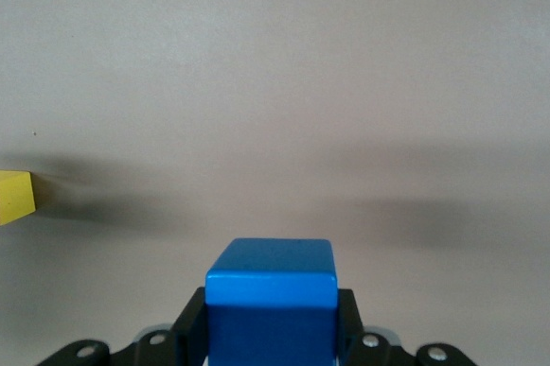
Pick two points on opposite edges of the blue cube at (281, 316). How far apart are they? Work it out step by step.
Physical size ~ 4.9 cm
Endpoints: (207, 316), (337, 316)
Size in pixels = 337 - 207 = 130 px
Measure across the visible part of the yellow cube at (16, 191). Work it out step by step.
Physical size ~ 5.5 cm
Endpoints: (16, 171), (16, 219)
Size in pixels = 219 - 171 = 48 px
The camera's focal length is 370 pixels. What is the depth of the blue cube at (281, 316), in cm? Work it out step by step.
Distance = focal length * physical size / size in pixels = 370 * 4.9 / 130 = 13.9 cm
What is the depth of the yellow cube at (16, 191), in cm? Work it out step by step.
Distance = focal length * physical size / size in pixels = 370 * 5.5 / 48 = 42.4 cm
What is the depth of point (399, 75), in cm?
37.8
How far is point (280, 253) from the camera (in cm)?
15.8
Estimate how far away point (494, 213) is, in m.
0.407
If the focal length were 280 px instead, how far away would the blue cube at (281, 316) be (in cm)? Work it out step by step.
Distance = focal length * physical size / size in pixels = 280 * 4.9 / 130 = 10.6 cm
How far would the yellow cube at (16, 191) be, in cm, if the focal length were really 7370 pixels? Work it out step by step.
Distance = focal length * physical size / size in pixels = 7370 * 5.5 / 48 = 844.5 cm
